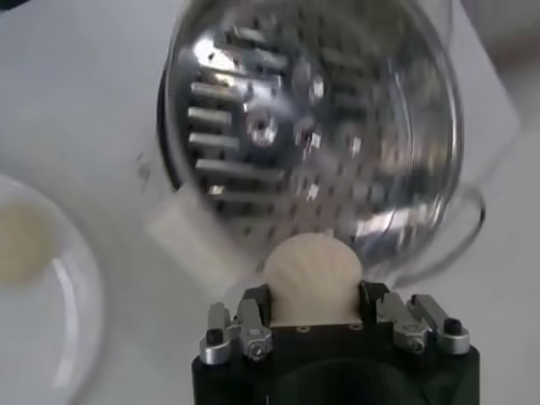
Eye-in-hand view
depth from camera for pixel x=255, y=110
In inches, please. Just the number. 14.1
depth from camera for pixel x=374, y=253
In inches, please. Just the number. 14.2
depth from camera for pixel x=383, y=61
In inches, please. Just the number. 16.0
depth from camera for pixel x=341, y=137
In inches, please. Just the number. 15.5
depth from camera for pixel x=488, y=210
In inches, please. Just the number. 22.8
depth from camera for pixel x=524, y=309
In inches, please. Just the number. 16.3
